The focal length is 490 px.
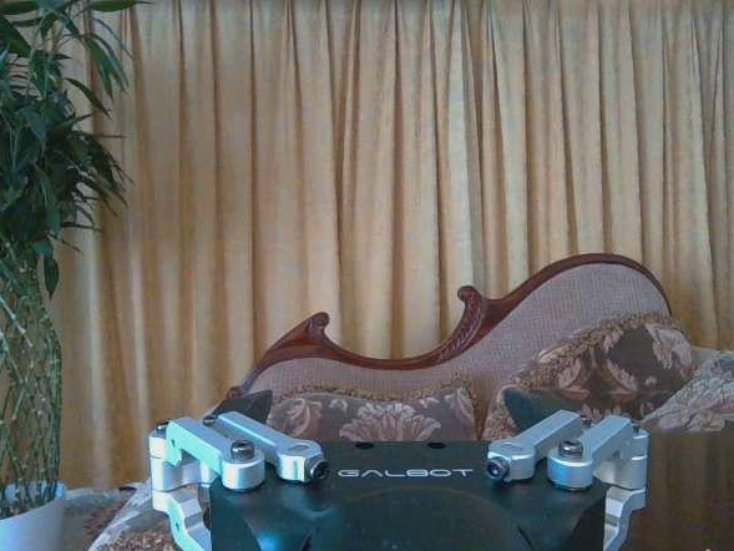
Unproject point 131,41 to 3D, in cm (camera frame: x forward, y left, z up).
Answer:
(225.3, 108.0, 107.1)

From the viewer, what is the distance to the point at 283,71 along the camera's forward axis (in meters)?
2.325

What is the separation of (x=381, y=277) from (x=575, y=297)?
34.76 inches

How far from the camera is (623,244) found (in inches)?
97.22

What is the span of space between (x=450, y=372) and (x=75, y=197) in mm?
1565

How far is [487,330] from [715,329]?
141.8 cm

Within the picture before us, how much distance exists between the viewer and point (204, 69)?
2.283m

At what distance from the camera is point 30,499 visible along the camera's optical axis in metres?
1.582

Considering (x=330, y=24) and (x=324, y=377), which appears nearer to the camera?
(x=324, y=377)

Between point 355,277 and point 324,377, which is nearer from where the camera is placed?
point 324,377

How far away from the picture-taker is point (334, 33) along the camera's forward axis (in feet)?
7.682

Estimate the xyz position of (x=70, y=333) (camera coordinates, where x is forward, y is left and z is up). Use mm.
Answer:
(2217, 1354, -265)

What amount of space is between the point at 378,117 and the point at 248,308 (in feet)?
3.602

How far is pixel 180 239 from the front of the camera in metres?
2.277

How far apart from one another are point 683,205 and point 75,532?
3.232m

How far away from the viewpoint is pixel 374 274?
7.749 ft

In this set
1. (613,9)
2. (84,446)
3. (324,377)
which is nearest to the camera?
(324,377)

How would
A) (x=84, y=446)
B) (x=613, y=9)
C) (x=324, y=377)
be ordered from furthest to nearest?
1. (x=613, y=9)
2. (x=84, y=446)
3. (x=324, y=377)

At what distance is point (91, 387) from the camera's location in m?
2.209

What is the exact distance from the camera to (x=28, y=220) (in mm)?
1561

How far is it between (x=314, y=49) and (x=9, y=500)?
2.160 metres

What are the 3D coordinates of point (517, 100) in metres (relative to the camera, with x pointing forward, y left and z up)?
(2.431, -0.742, 0.862)
